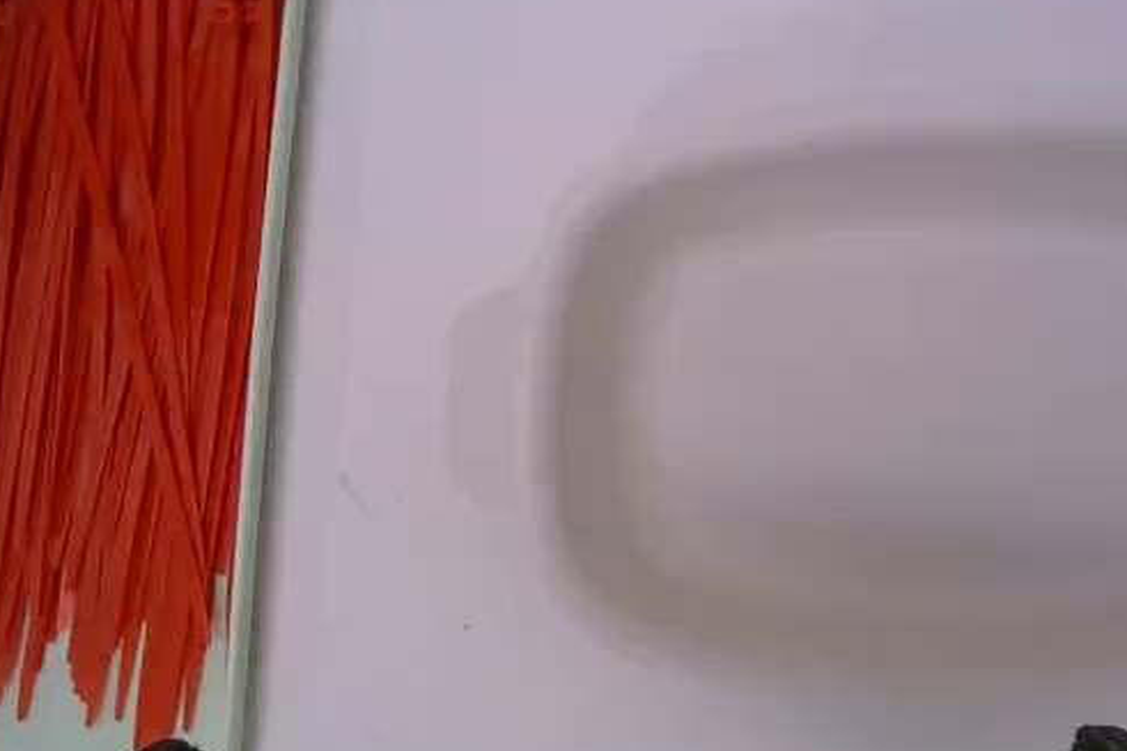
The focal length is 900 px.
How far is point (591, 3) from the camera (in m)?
0.288
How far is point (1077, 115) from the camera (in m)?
0.246
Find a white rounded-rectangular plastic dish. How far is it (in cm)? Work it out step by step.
Pixel: (595, 426)
Edges: (931, 136), (931, 664)
Span in pixels = 664 - 136 = 528 px
Actual span ≈ 14.5 cm
Depth = focal length * actual span / span in pixels = 900 * 14.5 / 528 = 24.7 cm
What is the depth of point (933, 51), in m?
0.258
